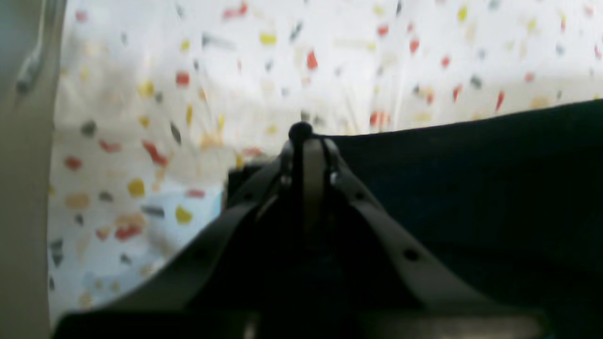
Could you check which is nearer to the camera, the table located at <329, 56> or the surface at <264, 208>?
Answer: The surface at <264, 208>.
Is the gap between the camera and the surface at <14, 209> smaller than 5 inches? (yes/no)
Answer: No.
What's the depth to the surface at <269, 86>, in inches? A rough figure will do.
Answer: Approx. 7 inches.
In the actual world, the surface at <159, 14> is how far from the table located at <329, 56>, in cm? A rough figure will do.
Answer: Approx. 12 centimetres.
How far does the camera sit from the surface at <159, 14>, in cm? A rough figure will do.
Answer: Approx. 18 centimetres.
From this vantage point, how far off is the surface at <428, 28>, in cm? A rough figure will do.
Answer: Approx. 18 centimetres.
